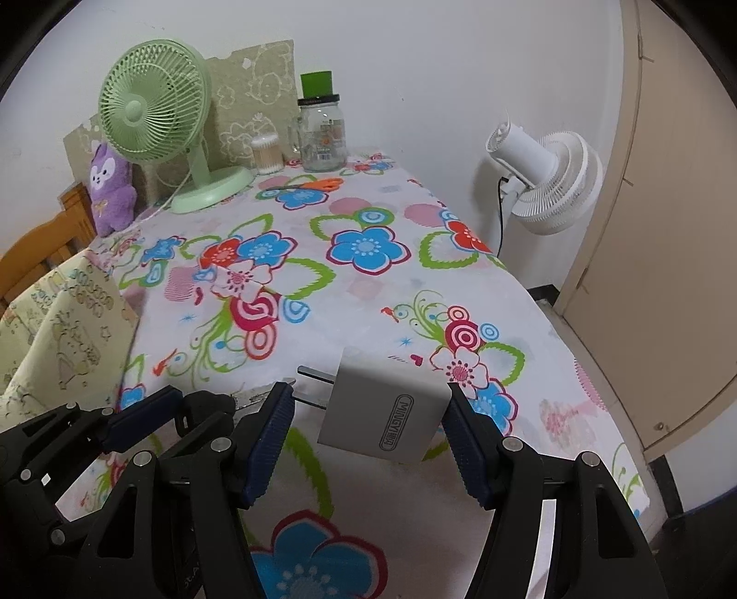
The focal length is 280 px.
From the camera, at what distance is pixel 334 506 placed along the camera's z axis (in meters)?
0.12

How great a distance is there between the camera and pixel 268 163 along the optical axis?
461 mm

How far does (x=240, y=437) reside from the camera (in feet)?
0.25

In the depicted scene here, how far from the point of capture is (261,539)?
108 millimetres

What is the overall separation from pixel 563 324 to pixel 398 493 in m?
1.33

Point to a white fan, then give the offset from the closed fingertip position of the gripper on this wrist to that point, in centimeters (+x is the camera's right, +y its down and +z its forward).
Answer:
(548,180), offset (40.0, -33.3, 34.7)

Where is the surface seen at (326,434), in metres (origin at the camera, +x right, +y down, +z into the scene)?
(-0.015, 0.047, 0.104)

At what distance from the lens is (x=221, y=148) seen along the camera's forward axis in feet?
1.54

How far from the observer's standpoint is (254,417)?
0.09m

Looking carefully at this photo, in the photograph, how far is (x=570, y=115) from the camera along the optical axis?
528 mm

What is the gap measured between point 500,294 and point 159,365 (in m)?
0.29

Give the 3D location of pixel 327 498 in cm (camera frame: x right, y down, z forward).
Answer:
(-2.1, 9.7, 12.7)

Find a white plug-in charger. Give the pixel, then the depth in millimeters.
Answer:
(387, 419), 102 millimeters

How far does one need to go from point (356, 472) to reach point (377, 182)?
38.9 centimetres

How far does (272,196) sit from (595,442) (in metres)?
0.47

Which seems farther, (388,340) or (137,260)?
(137,260)

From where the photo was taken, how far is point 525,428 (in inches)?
5.70

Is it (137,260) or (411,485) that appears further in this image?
(137,260)

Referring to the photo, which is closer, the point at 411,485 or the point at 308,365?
the point at 411,485
